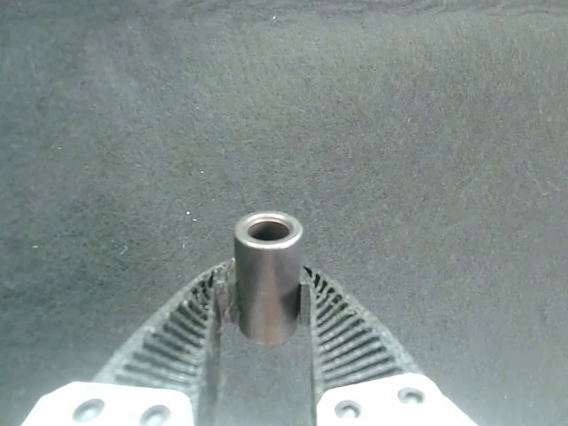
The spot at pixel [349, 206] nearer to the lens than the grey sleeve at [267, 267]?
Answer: nope
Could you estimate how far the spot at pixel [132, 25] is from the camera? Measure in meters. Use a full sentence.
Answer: In camera coordinates, the spot at pixel [132, 25] has a depth of 0.182 meters.
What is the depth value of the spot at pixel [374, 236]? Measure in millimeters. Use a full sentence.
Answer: The z-distance from the camera to the spot at pixel [374, 236] is 202 millimeters.
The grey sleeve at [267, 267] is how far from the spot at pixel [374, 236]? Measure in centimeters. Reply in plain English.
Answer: Straight-line distance, the spot at pixel [374, 236] to the grey sleeve at [267, 267]: 10.5 centimeters.
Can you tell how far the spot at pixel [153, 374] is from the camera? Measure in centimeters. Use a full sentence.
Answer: From the viewpoint of this photo, the spot at pixel [153, 374] is 8.5 centimeters away.
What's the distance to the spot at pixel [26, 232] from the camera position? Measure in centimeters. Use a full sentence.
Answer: The camera is separated from the spot at pixel [26, 232] by 14.6 centimeters.
